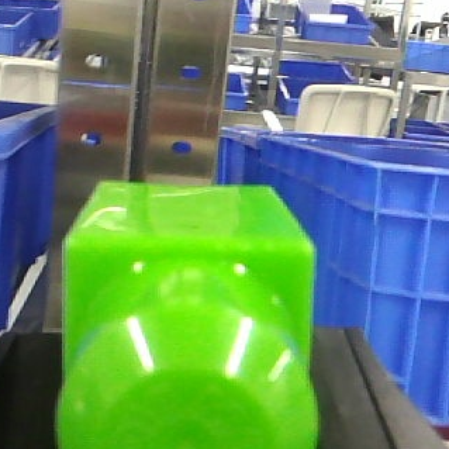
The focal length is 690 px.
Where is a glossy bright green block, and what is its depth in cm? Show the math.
Pixel: (187, 293)
Opposite edges: (62, 363), (308, 363)
Apparent size = 308 - 62 = 246 px
Physical size: about 3.0 cm
Distance = focal length * physical size / apparent size = 690 * 3.0 / 246 = 8.4 cm
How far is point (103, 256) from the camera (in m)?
0.087
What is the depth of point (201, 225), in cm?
9.4
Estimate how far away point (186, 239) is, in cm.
8.8
